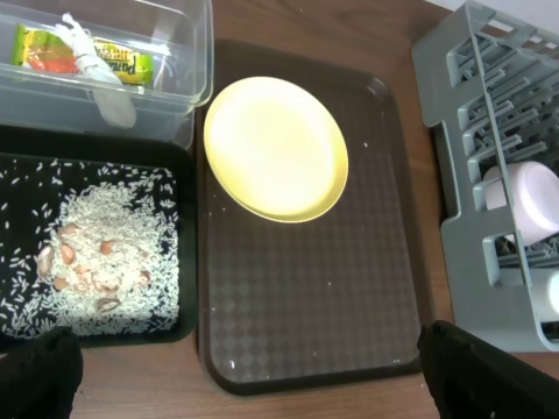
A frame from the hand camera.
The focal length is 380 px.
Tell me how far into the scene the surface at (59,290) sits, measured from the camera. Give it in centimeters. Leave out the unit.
31.5

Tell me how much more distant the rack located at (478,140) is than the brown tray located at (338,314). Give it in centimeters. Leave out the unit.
9.7

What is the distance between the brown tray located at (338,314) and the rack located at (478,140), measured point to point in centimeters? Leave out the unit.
30.9

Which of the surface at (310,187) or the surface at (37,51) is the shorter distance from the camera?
surface at (37,51)

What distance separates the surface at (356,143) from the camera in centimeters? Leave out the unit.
52.3

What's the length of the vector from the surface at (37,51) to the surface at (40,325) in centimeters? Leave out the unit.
25.5

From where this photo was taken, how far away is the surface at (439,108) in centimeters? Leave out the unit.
57.9

